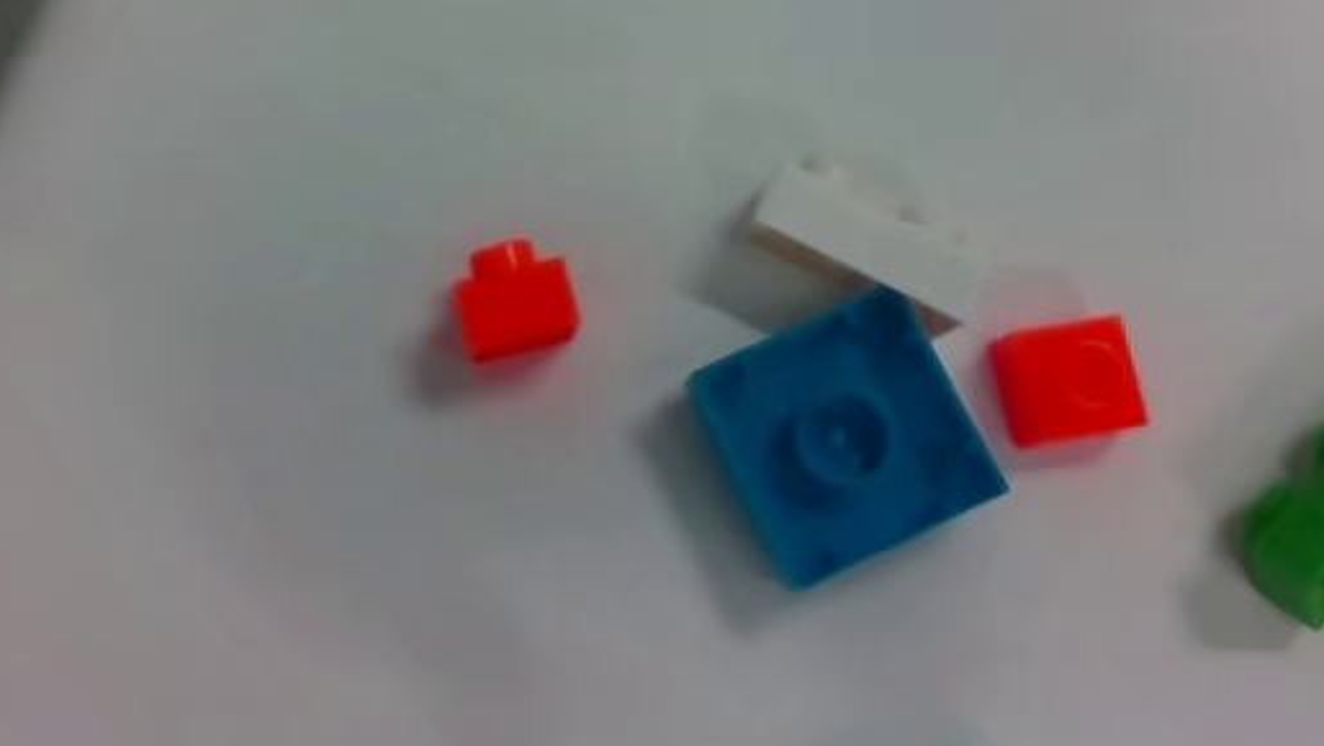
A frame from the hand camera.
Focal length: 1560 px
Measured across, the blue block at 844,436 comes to 3 cm.
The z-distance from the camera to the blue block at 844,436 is 21 cm.
